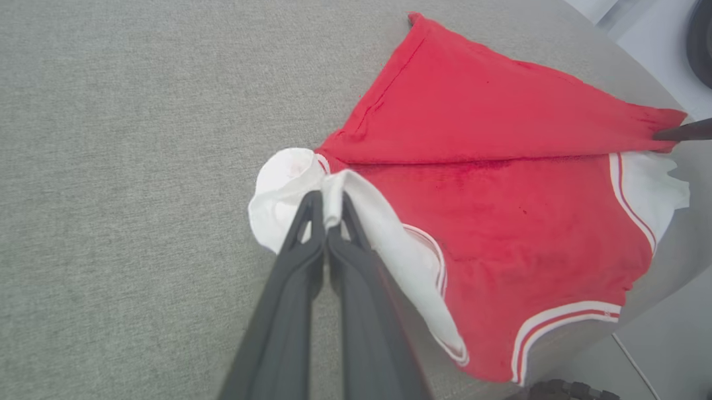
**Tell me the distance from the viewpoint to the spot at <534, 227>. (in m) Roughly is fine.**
0.27 m

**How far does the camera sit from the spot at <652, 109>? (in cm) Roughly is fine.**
38 cm

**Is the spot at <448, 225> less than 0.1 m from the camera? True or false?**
False

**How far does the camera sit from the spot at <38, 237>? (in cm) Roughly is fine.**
17 cm

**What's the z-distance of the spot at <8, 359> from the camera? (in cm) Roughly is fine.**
15 cm

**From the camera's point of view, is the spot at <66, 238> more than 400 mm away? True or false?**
False

